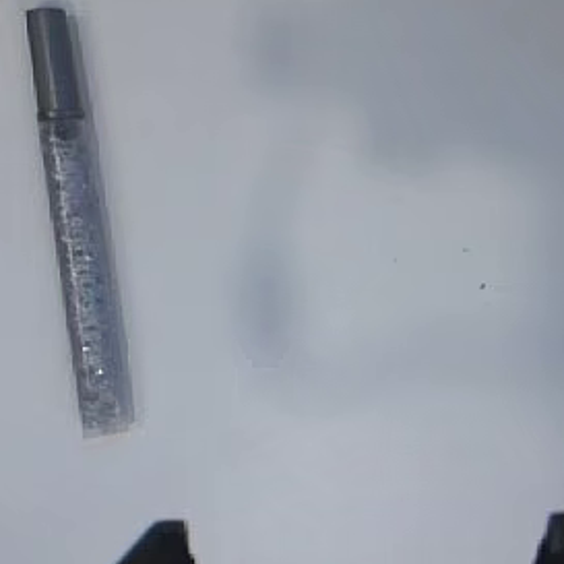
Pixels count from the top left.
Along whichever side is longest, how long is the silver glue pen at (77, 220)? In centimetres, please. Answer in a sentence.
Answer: From one end to the other, the silver glue pen at (77, 220) is roughly 13.0 centimetres.
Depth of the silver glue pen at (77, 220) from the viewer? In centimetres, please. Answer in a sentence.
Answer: The silver glue pen at (77, 220) lies at roughly 30.8 centimetres from the camera.
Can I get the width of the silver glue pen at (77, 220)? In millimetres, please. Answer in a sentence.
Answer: The silver glue pen at (77, 220) is roughly 16 millimetres across.
